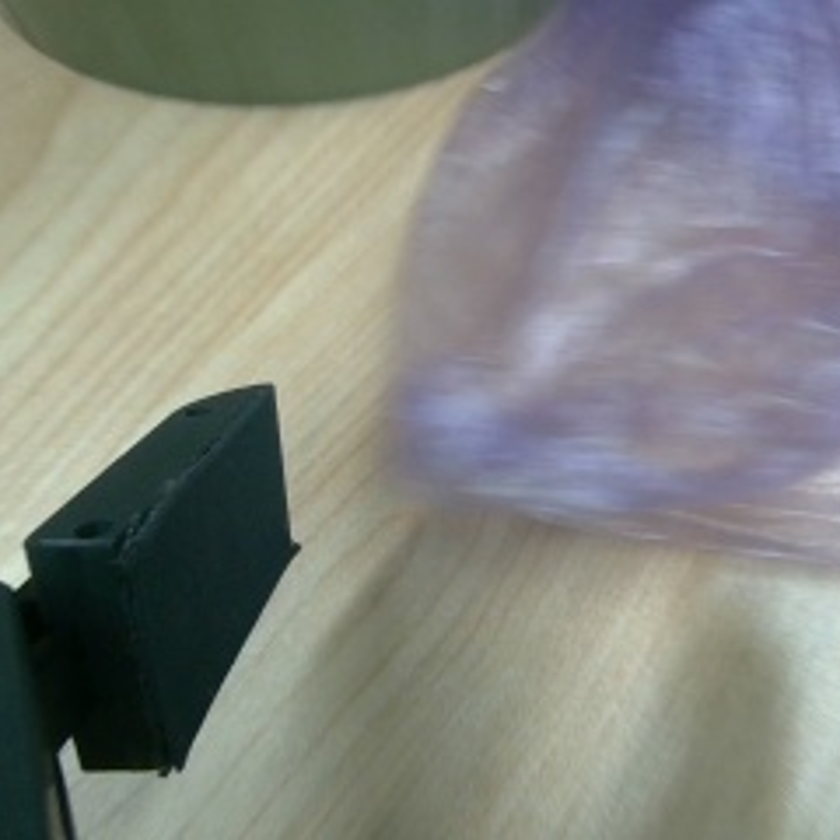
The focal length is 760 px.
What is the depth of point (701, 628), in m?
0.116
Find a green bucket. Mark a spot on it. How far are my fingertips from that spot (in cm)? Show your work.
Where the fingertips would meet: at (579, 471), depth ≈ 11.4 cm
Green bucket: at (271, 40), depth ≈ 15.6 cm
Ahead = object depth - fingertip depth = 15.6 - 11.4 = 4.2 cm
Right of the fingertips ≈ -6.0 cm
Down from the fingertips ≈ -8.6 cm
Straight-line distance = √(ahead² + right² + down²) = √(4.2² + (-6.0)² + (-8.6)²) = 11.3 cm
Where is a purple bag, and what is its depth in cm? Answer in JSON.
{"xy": [754, 316], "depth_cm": 14.7}
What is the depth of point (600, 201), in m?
0.161
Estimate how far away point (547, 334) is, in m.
0.143
